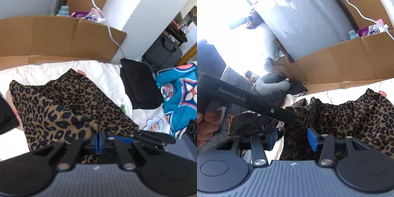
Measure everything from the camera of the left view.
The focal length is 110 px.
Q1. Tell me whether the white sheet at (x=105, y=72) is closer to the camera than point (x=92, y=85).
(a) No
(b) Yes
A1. (a) No

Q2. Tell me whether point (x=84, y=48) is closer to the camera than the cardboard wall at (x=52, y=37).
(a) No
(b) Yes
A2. (a) No

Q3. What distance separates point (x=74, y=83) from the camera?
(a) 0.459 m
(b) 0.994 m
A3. (a) 0.459 m

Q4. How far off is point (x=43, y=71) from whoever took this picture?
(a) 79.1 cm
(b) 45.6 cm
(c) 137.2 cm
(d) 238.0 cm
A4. (b) 45.6 cm

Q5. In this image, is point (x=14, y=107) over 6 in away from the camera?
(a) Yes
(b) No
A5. (a) Yes

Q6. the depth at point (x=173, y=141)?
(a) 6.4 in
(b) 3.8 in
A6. (a) 6.4 in

